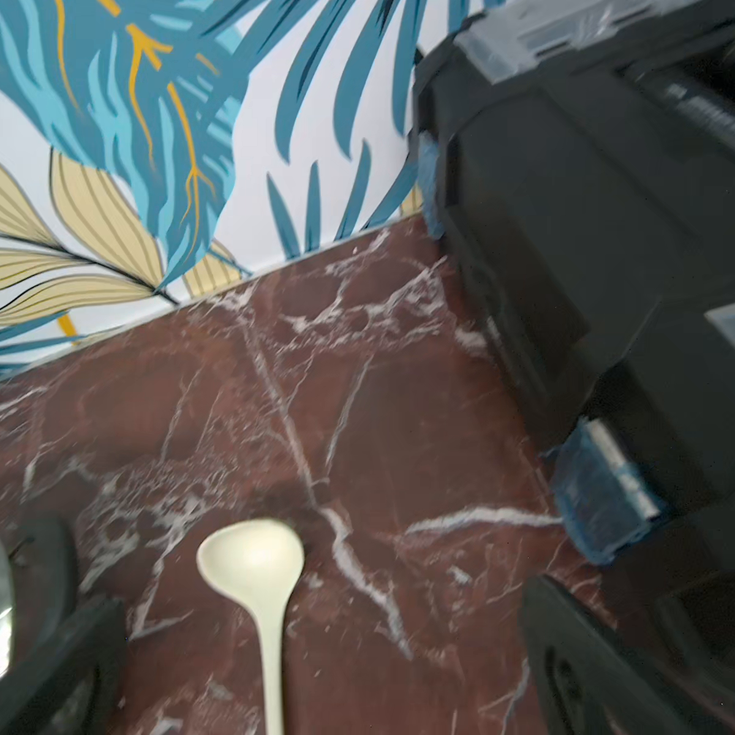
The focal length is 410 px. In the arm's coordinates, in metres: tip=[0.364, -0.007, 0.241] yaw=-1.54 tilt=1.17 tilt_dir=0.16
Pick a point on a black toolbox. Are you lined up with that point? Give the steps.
Black toolbox: pixel (634, 222)
Going straight down, the gripper lands at: (424, 677)
Error right in the picture ≈ 0.129 m
Error up in the picture ≈ 0.135 m
Picture right, in the arm's axes = (cos(yaw), sin(yaw)) = (cos(-1.54), sin(-1.54)) = (0.031, -1.000)
Picture up, in the arm's axes = (-sin(yaw), cos(yaw)) = (1.000, 0.031)
Move = error right × picture right + error up × picture up = 0.129 × (0.031, -1.000) + 0.135 × (1.000, 0.031) = (0.139, -0.125) m
New position = tip + move = (0.364, -0.007) + (0.139, -0.125) = (0.503, -0.132) m
Length of the move = √(0.139² + (-0.125)²) = 0.187 m
Lined up (within 0.02 m)? 0.187 ≥ 0.02, so no
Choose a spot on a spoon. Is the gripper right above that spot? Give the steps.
Spoon: pixel (252, 561)
Going straight down, the gripper lands at: (424, 677)
Error right in the picture ≈ -0.112 m
Error up in the picture ≈ 0.064 m
Picture right, in the arm's axes = (cos(yaw), sin(yaw)) = (cos(-1.54), sin(-1.54)) = (0.031, -1.000)
Picture up, in the arm's axes = (-sin(yaw), cos(yaw)) = (1.000, 0.031)
Move = error right × picture right + error up × picture up = -0.112 × (0.031, -1.000) + 0.064 × (1.000, 0.031) = (0.061, 0.114) m
New position = tip + move = (0.364, -0.007) + (0.061, 0.114) = (0.425, 0.107) m
Length of the move = √(0.061² + 0.114²) = 0.129 m
Lined up (within 0.02 m)? 0.129 ≥ 0.02, so no
